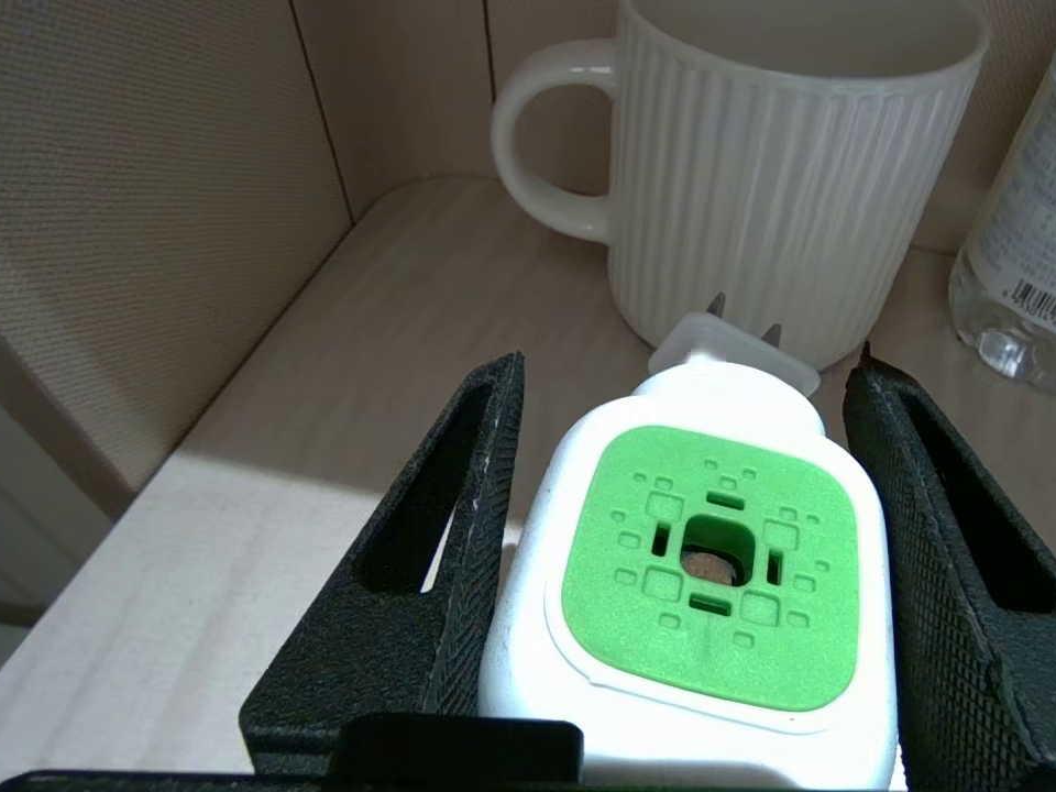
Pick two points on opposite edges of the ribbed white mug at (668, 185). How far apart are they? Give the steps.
Real size ~ 12.3 cm
Edges: (504, 185), (934, 185)
Size in the image = 934 - 504 = 430 px
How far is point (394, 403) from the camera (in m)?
0.216
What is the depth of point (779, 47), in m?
0.217
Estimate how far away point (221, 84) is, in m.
0.191
